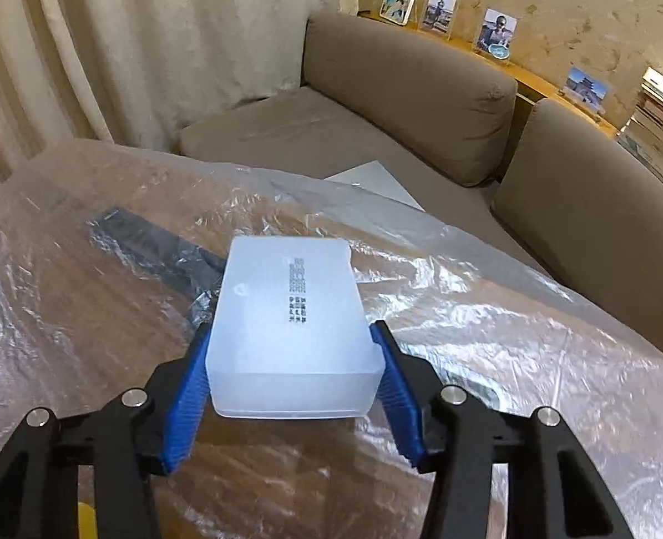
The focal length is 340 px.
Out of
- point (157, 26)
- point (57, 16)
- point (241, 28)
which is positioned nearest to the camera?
point (57, 16)

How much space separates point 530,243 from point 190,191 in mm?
816

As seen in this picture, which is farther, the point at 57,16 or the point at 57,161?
the point at 57,16

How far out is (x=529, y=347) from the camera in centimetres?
14.4

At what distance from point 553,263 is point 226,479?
84.4 centimetres

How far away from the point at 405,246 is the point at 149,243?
0.15 metres

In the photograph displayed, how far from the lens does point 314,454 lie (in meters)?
0.12

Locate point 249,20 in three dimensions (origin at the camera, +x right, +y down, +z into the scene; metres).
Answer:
(-0.275, -0.898, 0.972)

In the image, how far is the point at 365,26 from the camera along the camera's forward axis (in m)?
0.94

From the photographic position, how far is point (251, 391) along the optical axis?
0.10 meters

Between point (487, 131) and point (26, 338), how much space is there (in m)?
0.96

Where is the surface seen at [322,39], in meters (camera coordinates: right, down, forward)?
(-0.016, -0.871, 1.088)

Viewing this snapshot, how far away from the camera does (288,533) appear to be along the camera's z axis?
101 millimetres

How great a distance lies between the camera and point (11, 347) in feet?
0.44

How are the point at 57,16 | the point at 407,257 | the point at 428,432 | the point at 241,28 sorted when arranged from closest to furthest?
1. the point at 428,432
2. the point at 407,257
3. the point at 57,16
4. the point at 241,28

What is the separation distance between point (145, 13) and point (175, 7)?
0.353ft

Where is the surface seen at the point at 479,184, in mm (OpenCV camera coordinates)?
(440, -244, 921)

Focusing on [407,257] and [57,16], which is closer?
[407,257]

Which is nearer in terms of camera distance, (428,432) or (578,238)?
(428,432)

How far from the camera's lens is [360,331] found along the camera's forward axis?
117 mm

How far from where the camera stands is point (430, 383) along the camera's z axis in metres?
0.09

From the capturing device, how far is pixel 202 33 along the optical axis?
91.8 cm

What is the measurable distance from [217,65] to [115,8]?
0.46m
